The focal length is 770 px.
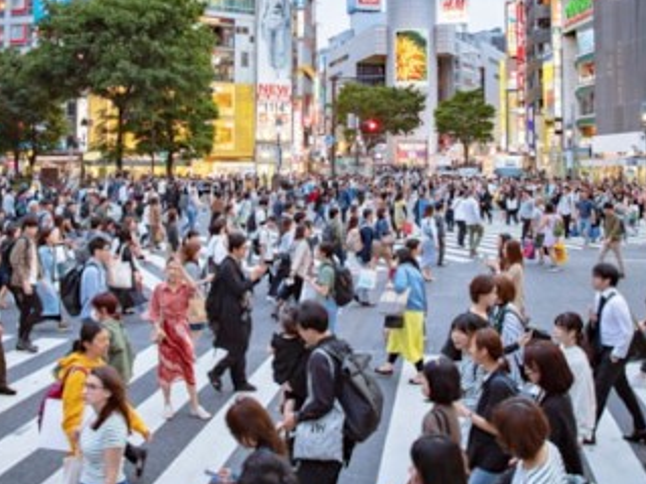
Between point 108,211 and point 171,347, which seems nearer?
point 171,347

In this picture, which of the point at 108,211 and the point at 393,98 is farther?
the point at 393,98

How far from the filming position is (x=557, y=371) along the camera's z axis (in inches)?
164

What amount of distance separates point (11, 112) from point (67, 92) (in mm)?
5790

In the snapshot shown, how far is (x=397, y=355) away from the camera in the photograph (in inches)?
394

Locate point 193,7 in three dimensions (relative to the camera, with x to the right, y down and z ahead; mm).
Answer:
(-6666, -12026, 39035)

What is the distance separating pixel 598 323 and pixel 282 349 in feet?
10.5

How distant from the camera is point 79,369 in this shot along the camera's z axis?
4.26m

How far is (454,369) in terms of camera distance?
4053 mm

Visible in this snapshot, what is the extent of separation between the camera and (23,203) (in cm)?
2315

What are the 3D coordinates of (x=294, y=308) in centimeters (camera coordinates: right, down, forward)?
(-19, 43, 502)

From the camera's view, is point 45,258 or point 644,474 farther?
point 45,258

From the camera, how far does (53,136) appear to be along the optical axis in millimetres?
46333

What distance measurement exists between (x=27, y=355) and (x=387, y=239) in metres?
7.01

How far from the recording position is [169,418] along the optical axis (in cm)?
757

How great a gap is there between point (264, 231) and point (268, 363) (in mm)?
6570

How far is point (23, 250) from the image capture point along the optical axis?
10.4 meters

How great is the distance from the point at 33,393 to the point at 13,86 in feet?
123

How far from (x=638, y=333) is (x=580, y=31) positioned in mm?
64128

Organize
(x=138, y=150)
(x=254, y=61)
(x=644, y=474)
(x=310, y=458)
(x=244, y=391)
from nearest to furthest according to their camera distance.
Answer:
(x=310, y=458), (x=644, y=474), (x=244, y=391), (x=138, y=150), (x=254, y=61)

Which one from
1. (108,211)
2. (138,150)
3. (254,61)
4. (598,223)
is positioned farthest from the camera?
(254,61)

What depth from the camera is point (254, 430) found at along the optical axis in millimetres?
3265

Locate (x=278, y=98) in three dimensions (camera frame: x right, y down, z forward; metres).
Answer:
(-4.25, -13.34, 71.75)
